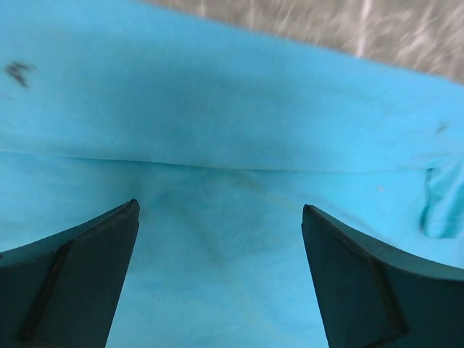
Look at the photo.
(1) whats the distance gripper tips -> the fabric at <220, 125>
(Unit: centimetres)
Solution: 6.5 cm
